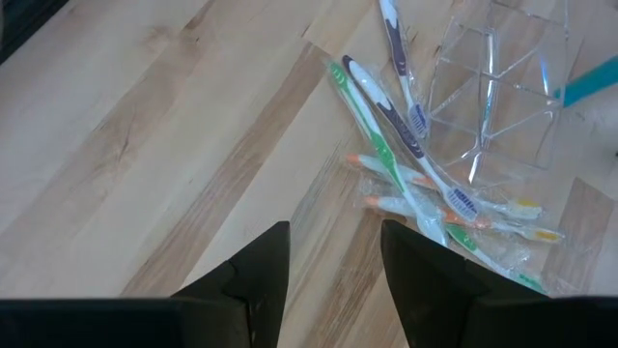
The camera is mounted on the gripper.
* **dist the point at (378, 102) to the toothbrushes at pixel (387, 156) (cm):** 5
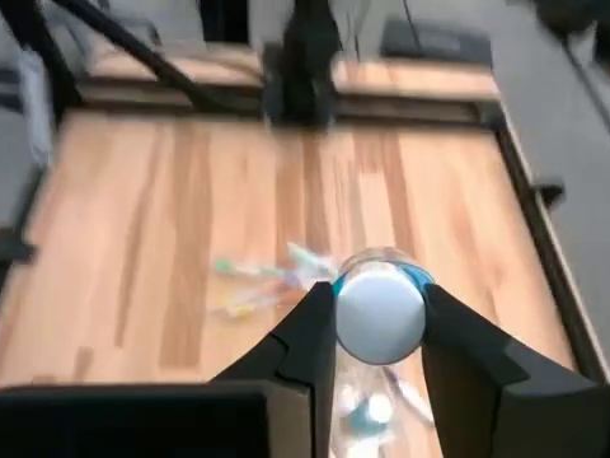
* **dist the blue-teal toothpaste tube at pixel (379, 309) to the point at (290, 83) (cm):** 63
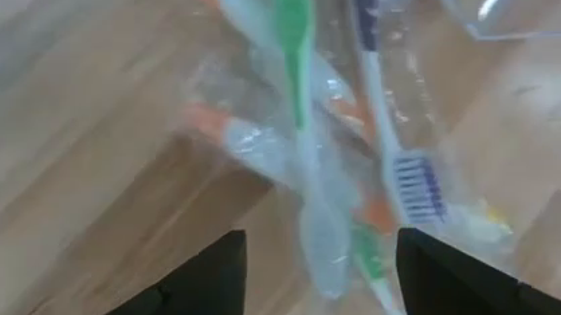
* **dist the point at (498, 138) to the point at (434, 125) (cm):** 5
